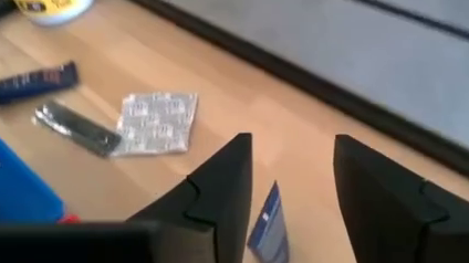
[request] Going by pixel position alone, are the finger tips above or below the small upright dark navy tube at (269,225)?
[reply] Above.
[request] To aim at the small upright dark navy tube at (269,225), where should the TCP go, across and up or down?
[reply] Left 0.006 m, then down 0.114 m.
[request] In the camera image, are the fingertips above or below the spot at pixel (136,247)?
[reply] Above.
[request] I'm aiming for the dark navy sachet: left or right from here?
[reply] Left.
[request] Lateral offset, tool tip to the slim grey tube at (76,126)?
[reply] Left 0.224 m.
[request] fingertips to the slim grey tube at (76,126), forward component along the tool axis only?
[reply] 0.272 m.
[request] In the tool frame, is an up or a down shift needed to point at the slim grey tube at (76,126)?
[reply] Down.
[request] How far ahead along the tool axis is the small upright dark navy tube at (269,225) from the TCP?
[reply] 0.095 m.
